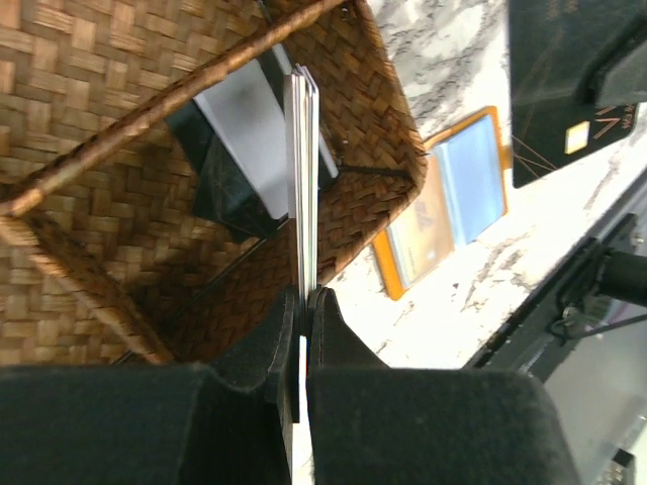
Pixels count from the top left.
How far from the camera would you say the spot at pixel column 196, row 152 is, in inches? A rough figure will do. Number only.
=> 8
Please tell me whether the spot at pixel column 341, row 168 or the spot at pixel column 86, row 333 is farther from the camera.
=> spot at pixel column 341, row 168
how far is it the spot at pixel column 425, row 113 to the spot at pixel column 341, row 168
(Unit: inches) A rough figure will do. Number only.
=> 4
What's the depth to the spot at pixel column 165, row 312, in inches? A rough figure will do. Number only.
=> 9
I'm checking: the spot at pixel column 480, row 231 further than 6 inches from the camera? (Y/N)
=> Y.
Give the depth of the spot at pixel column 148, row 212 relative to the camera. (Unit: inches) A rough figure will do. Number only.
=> 8
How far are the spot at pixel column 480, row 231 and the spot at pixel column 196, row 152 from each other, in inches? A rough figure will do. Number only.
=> 10
